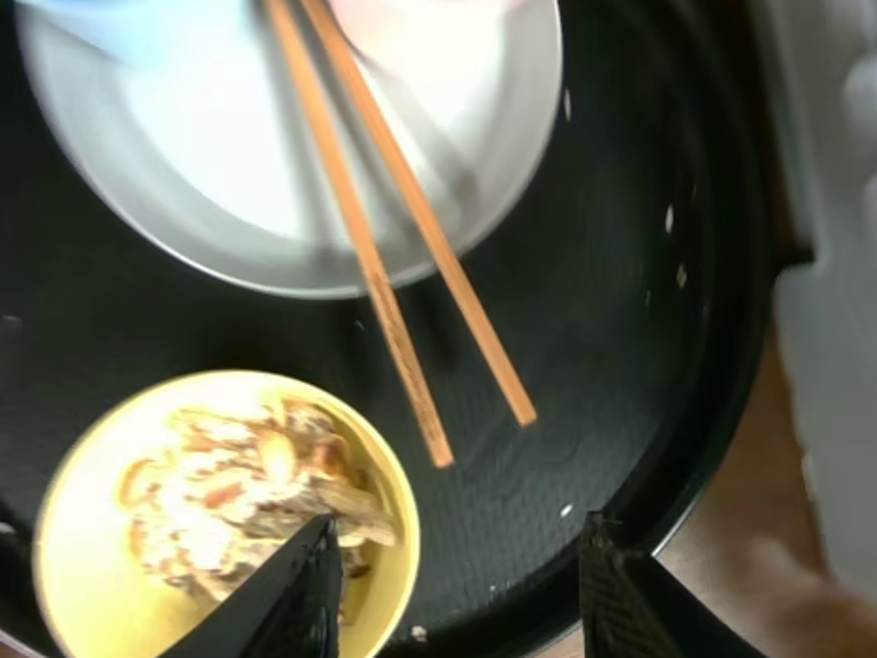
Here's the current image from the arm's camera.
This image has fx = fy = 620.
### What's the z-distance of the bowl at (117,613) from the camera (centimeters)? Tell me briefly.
The bowl at (117,613) is at a depth of 20.9 centimetres.

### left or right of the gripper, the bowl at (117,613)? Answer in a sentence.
Relative to the gripper, the bowl at (117,613) is on the left.

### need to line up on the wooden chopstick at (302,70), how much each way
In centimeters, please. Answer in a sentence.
In the wrist camera view, aligning the jaws with the wooden chopstick at (302,70) takes a move of 5.9 centimetres to the left and 5.9 centimetres up.

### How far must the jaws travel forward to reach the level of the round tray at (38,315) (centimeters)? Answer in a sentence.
Projected onto the approach axis, the distance from the fingertips to the round tray at (38,315) comes to 13.8 centimetres.

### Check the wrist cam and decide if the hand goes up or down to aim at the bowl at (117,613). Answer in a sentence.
Seen from the hand camera, aiming at the bowl at (117,613) calls for a shift down.

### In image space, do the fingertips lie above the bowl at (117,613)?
Yes.

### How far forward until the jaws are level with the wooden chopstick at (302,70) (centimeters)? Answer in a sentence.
For the fingertips to be even with the wooden chopstick at (302,70), the arm must advance 17.2 centimetres.

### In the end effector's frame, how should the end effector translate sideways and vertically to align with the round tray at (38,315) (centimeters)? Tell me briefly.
Go 16.1 centimetres to the left and 2.4 centimetres down.

